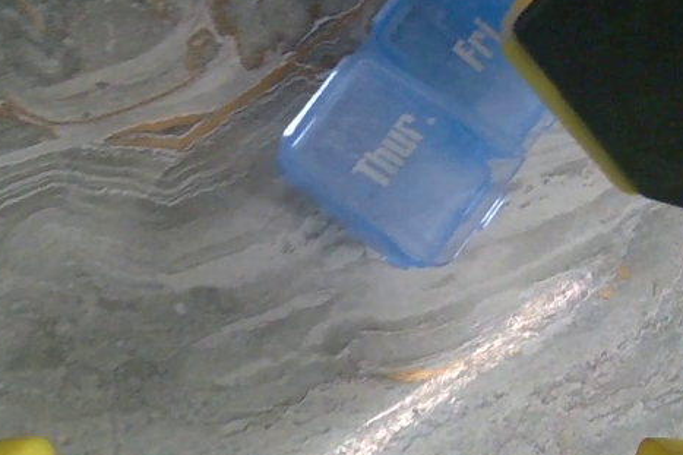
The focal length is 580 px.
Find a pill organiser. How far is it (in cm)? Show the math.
Location: (408, 145)
Edges: (388, 3), (546, 129)
Size in the image = sqrt((546 - 388)^2 + (129 - 3)^2) = 202 px
Real size ≈ 4.1 cm
Depth = focal length * real size / size in the image = 580 * 4.1 / 202 = 11.8 cm
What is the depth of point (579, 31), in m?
0.068
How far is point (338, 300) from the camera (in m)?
0.137
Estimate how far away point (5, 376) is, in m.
0.121
